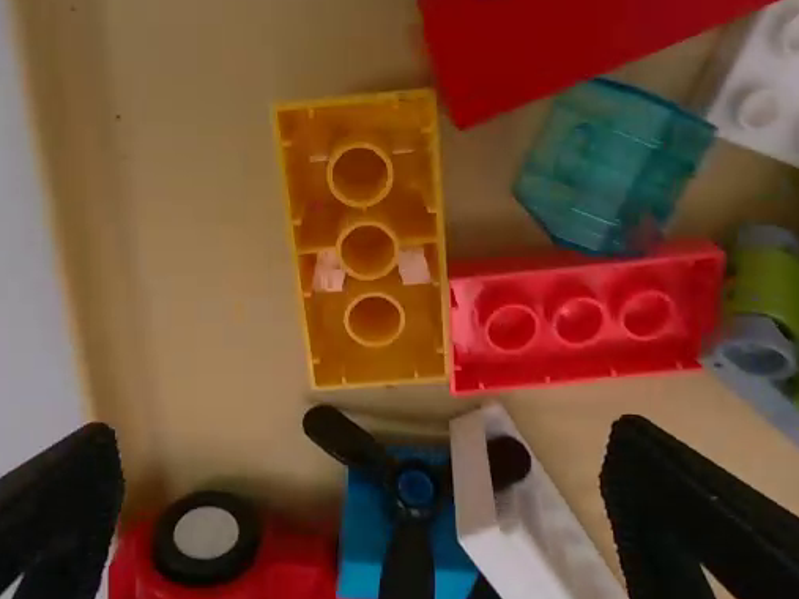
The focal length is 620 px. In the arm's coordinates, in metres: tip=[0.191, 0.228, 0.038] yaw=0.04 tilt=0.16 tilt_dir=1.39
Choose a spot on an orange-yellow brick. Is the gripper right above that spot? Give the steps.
Orange-yellow brick: pixel (419, 227)
Spot straight below the gripper: (356, 316)
Error right in the image: about 0.014 m
Error up in the image: about 0.021 m
Image right, in the arm's axes = (cos(yaw), sin(yaw)) = (cos(0.04), sin(0.04)) = (0.999, 0.040)
Image up, in the arm's axes = (-sin(yaw), cos(yaw)) = (-0.040, 0.999)
Move = error right * image right + error up * image up = 0.014 * (0.999, 0.040) + 0.021 * (-0.040, 0.999) = (0.013, 0.022) m
New position = tip + move = (0.191, 0.228) + (0.013, 0.022) = (0.204, 0.250) m
Length of the move = sqrt(0.013^2 + 0.022^2) = 0.026 m
Lined up (within 0.02 m)? 0.026 >= 0.02, so no
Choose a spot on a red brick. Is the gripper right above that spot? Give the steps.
Red brick: pixel (585, 322)
Spot straight below the gripper: (356, 316)
Error right in the image: about 0.057 m
Error up in the image: about -0.006 m
Image right, in the arm's axes = (cos(yaw), sin(yaw)) = (cos(0.04), sin(0.04)) = (0.999, 0.040)
Image up, in the arm's axes = (-sin(yaw), cos(yaw)) = (-0.040, 0.999)
Move = error right * image right + error up * image up = 0.057 * (0.999, 0.040) + (-0.006) * (-0.040, 0.999) = (0.057, -0.004) m
New position = tip + move = (0.191, 0.228) + (0.057, -0.004) = (0.248, 0.224) m
Length of the move = sqrt(0.057^2 + (-0.004)^2) = 0.057 m
Lined up (within 0.02 m)? 0.057 >= 0.02, so no
